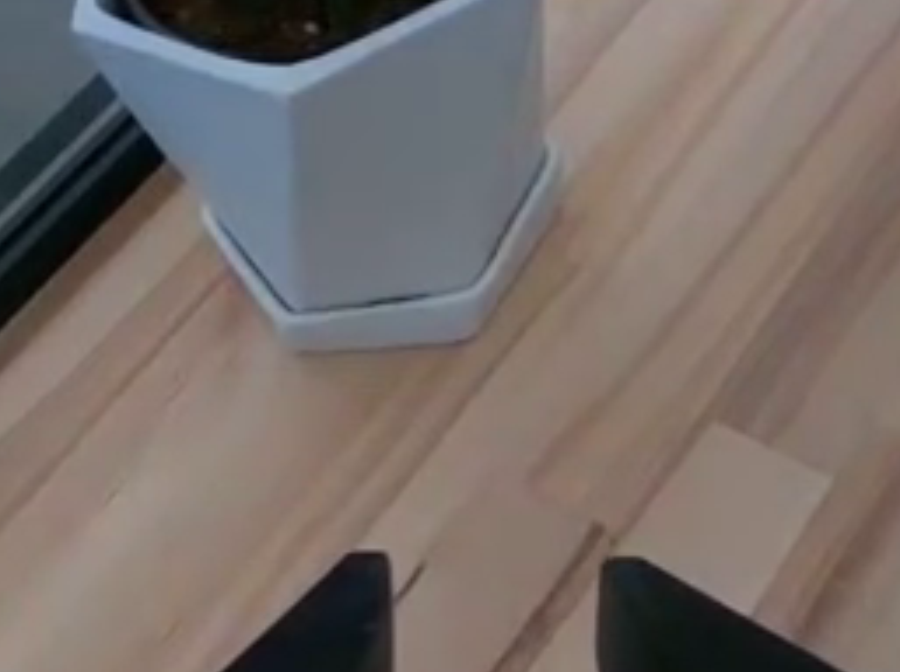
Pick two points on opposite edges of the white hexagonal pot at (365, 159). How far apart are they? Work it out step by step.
Actual span ≈ 12.2 cm
Edge pixels: (109, 80), (539, 55)
Apparent span = √((539 − 109)² + (80 − 55)²) = 431 px
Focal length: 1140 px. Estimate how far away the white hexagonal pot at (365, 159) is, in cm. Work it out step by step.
Depth = focal length × actual span ÷ apparent span = 1140 × 12.2 ÷ 431 = 32.3 cm
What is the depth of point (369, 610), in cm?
9.2
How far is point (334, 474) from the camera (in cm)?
38.2
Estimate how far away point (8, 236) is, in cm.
44.4
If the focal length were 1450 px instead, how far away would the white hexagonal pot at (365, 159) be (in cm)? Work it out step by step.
Depth = focal length × actual span ÷ apparent span = 1450 × 12.2 ÷ 431 = 41.0 cm
